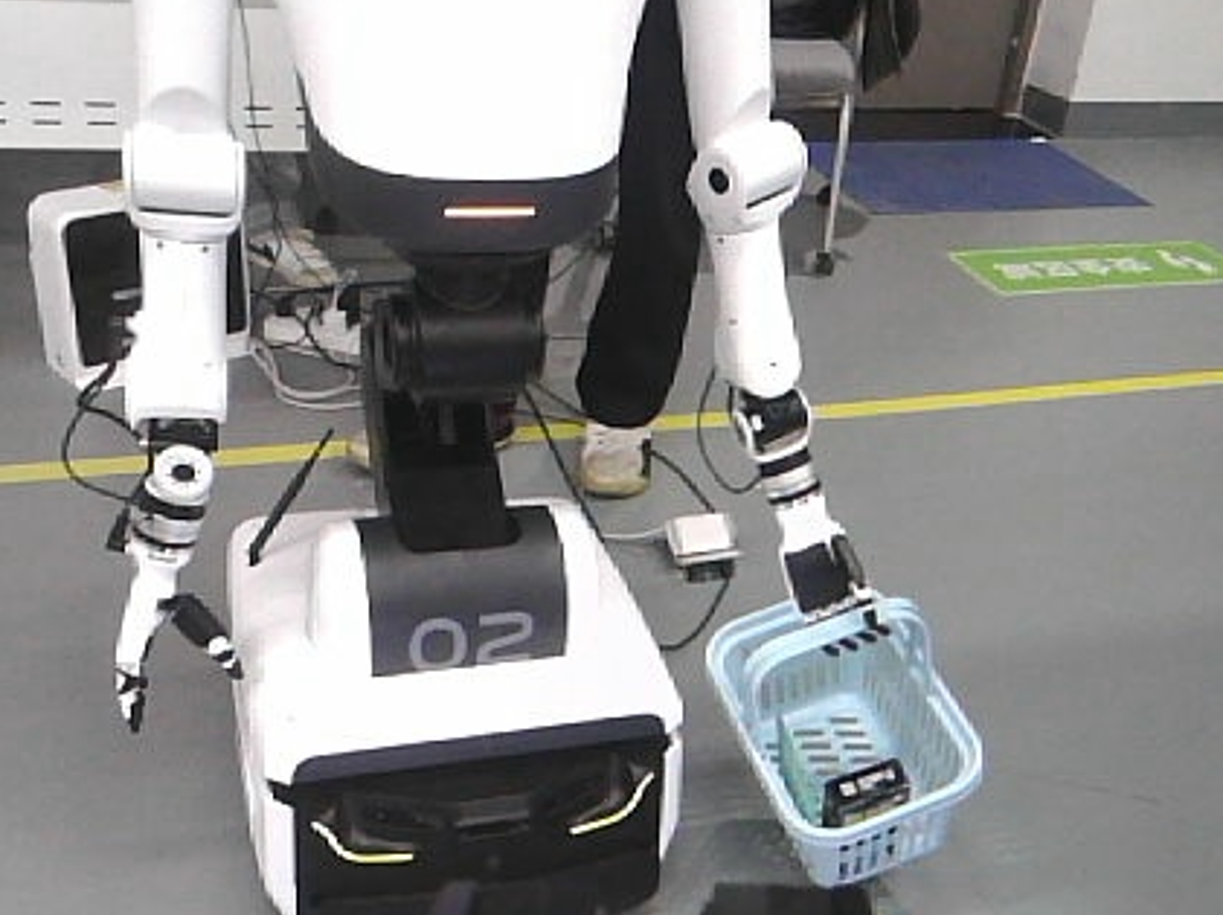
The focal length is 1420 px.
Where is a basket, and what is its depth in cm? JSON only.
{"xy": [843, 689], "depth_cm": 167.6}
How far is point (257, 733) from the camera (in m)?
1.44
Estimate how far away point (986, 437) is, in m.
2.76
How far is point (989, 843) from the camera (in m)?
1.81
